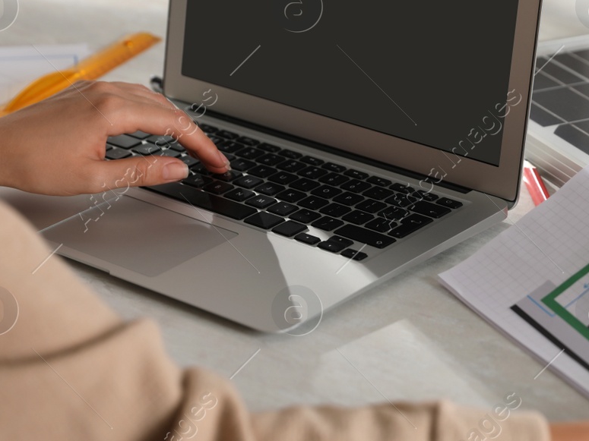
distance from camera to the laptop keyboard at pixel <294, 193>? 1.084 m
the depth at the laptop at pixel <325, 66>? 1.142 m
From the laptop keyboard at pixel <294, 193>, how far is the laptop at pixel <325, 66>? 0.107 m
